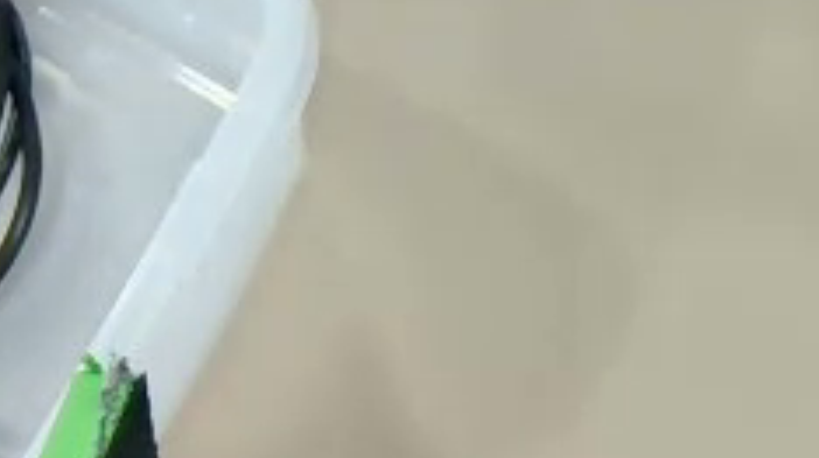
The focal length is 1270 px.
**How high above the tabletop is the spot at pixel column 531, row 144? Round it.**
0 inches

